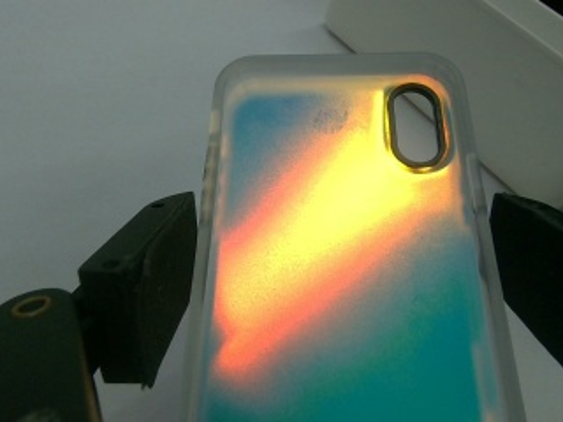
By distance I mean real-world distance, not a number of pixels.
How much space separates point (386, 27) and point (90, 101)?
0.764 feet

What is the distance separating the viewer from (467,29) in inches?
10.44

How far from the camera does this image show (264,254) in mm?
85

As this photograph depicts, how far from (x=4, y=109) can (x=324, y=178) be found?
0.620 feet

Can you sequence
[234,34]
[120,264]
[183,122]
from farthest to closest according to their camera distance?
[234,34]
[183,122]
[120,264]

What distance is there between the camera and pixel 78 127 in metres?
0.20

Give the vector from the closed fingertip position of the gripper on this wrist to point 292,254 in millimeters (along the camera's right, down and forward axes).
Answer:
(-14, 7, -27)

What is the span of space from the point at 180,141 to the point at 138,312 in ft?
0.54

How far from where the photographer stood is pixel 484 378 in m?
0.07

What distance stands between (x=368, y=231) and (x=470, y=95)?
25.2 centimetres

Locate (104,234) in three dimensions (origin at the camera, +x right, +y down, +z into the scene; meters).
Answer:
(-0.078, 0.011, 0.173)

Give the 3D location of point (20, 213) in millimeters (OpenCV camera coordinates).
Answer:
(-111, 1, 168)

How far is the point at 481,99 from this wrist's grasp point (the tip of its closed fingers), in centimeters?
23.0

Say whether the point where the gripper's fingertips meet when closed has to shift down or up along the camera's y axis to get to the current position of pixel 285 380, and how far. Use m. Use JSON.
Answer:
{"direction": "down", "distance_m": 0.031}

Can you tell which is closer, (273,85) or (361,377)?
(361,377)

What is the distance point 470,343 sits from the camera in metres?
0.07

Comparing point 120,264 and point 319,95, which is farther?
point 319,95

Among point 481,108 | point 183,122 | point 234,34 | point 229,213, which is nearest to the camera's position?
point 229,213

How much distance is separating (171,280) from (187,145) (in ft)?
0.50

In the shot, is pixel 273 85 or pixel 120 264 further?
pixel 273 85

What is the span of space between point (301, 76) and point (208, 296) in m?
0.06

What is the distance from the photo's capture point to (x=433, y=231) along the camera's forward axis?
8.2 centimetres

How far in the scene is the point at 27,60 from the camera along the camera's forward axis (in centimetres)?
22.3

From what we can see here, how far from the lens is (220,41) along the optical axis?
0.29 meters

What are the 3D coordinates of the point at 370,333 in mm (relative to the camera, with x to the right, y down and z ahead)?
(18, 25, 76)

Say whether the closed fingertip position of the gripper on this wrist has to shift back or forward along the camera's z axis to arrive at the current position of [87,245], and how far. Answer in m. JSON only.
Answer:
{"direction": "forward", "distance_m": 0.057}

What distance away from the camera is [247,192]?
91mm
